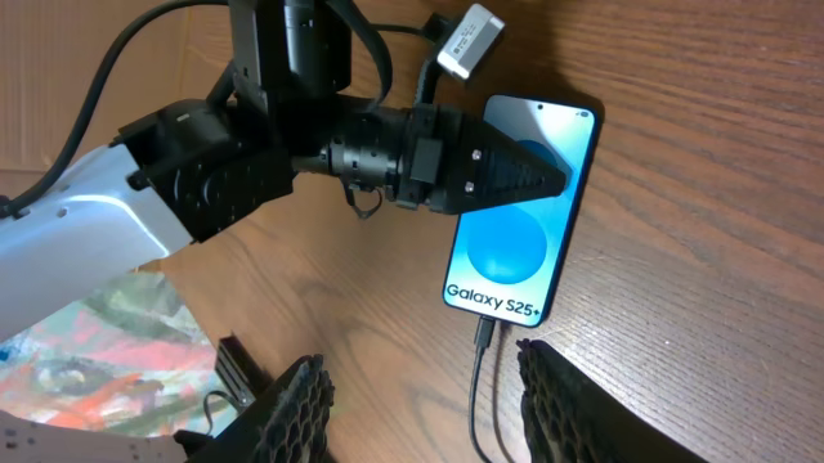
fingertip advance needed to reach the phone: 0.19 meters
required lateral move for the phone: right
